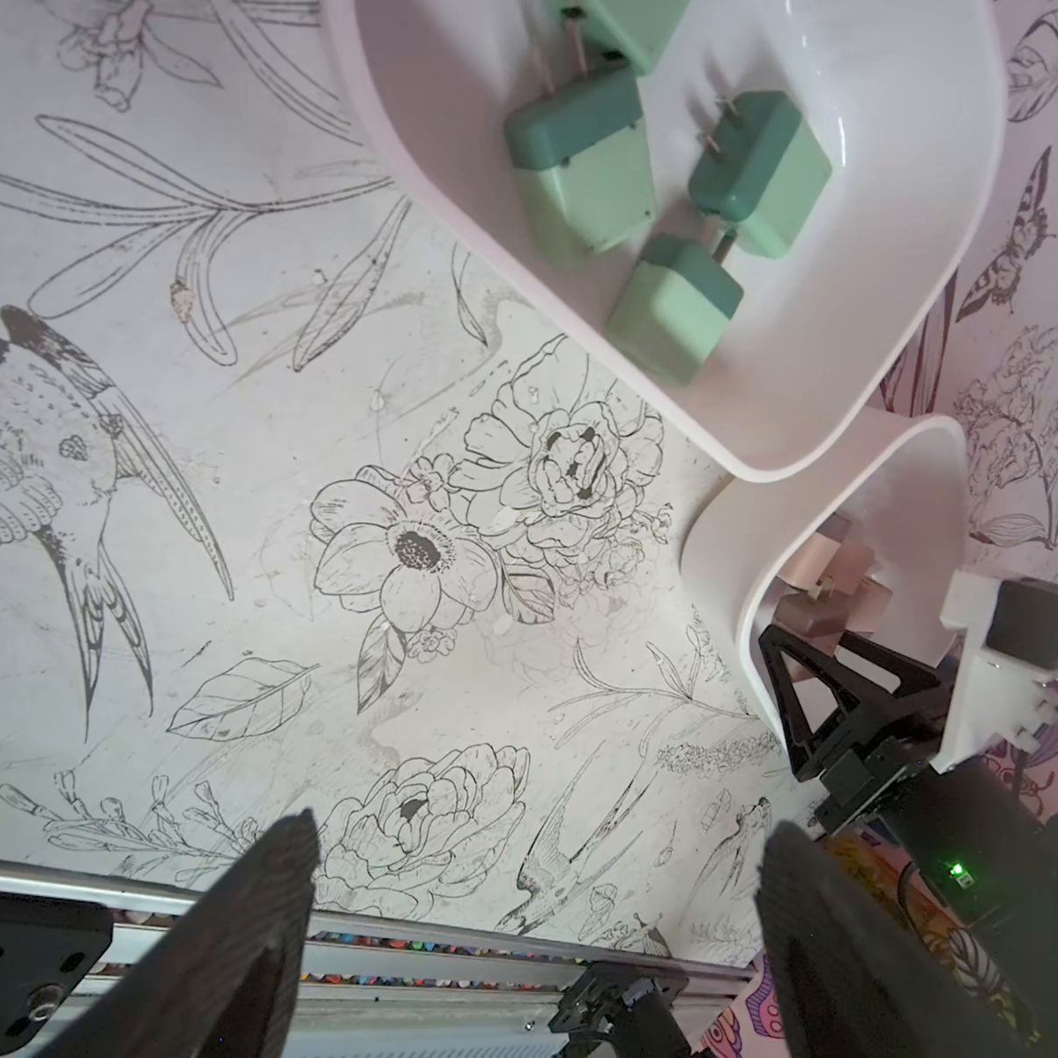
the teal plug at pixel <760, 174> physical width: 5.1 cm.
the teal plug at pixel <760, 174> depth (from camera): 22.7 cm.
